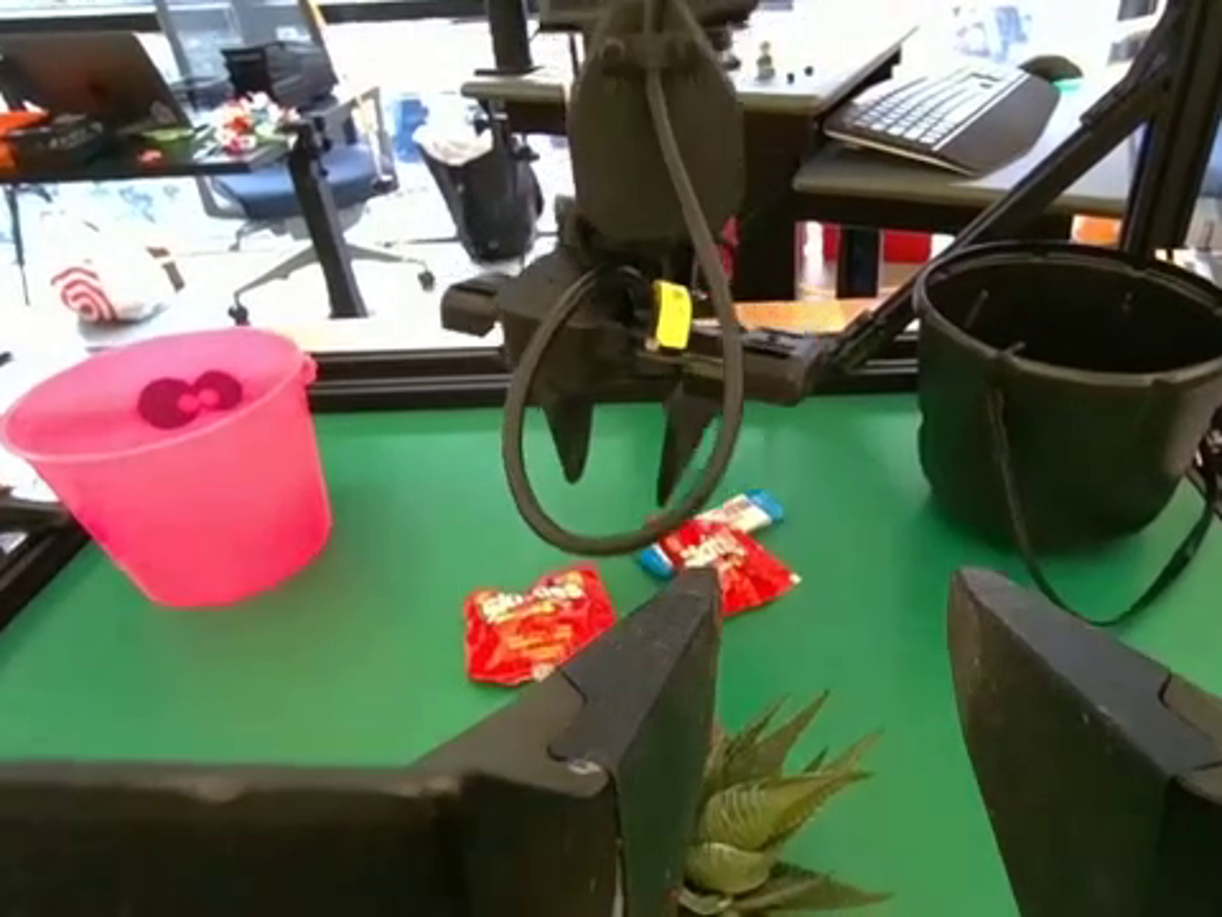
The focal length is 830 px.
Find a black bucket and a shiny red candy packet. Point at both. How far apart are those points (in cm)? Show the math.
Black bucket: pixel (1088, 342), depth ~ 53.6 cm
Shiny red candy packet: pixel (528, 627), depth ~ 43.0 cm
Offset in the image plane ~ 37.7 cm
Depth offset = 53.6 - 43.0 = 10.6 cm
Straight-line distance = sqrt(offset in the image plane**2 + depth offset**2) = sqrt(37.7**2 + 10.6**2) = 39.2 cm
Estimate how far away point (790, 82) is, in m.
0.915
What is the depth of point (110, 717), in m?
0.408
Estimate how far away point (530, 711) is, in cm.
6.9
